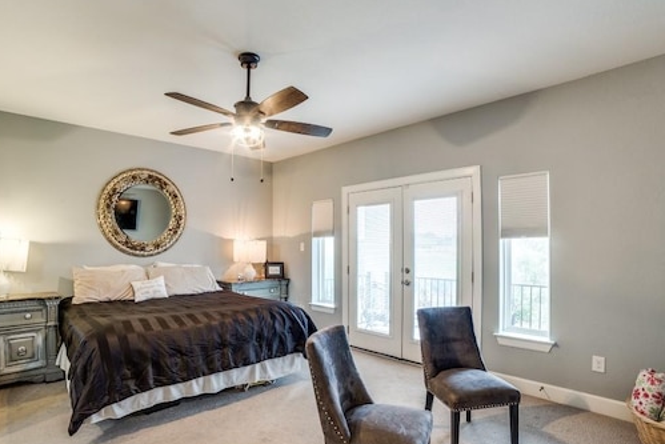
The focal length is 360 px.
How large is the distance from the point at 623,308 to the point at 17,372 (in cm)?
512

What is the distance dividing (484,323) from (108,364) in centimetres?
322

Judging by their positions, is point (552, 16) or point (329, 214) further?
point (329, 214)

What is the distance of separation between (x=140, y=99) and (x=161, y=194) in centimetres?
156

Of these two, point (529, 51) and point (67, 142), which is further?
point (67, 142)

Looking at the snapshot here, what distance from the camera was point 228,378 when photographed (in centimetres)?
290

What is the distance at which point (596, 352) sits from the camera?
296cm

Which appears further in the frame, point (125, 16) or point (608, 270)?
point (608, 270)

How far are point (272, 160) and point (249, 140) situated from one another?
2.96m

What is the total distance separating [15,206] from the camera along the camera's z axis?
3.51 m

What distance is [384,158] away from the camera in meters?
4.48

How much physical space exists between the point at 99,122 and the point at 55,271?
171cm

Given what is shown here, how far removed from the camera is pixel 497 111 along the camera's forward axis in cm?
360

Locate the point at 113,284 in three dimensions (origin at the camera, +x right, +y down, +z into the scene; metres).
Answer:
(-2.33, 0.67, 3.63)

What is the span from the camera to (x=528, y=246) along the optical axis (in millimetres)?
3395

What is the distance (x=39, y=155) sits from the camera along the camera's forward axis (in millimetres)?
3701

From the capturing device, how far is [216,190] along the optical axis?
203 inches

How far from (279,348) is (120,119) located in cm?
295

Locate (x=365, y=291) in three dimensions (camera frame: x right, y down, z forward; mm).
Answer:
(402, 887, 4570)

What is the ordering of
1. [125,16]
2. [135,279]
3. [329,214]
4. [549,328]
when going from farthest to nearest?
[329,214]
[135,279]
[549,328]
[125,16]

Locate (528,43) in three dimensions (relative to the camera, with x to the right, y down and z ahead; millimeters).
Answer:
(1289, -1178, 2633)

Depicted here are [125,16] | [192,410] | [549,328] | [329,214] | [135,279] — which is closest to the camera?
[125,16]

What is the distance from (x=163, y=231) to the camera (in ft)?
15.0
